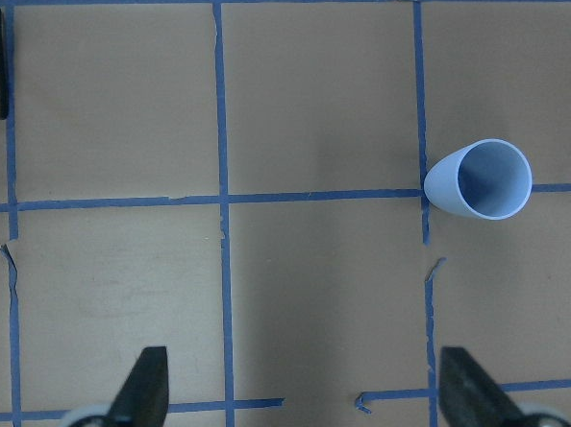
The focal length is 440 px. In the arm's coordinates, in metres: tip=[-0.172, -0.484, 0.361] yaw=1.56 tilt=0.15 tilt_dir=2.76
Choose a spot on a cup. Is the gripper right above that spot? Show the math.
Cup: pixel (482, 181)
Where the gripper would land: (260, 259)
Gap right in the picture: about 0.251 m
Gap up in the picture: about 0.087 m
Picture right, in the arm's axes = (cos(yaw), sin(yaw)) = (cos(1.56), sin(1.56)) = (0.011, 1.000)
Picture up, in the arm's axes = (-sin(yaw), cos(yaw)) = (-1.000, 0.011)
Move = gap right * picture right + gap up * picture up = 0.251 * (0.011, 1.000) + 0.087 * (-1.000, 0.011) = (-0.084, 0.252) m
New position = tip + move = (-0.172, -0.484) + (-0.084, 0.252) = (-0.256, -0.232) m
Length of the move = sqrt((-0.084)^2 + 0.252^2) = 0.266 m
Lined up (within 0.02 m)? 0.266 >= 0.02, so no
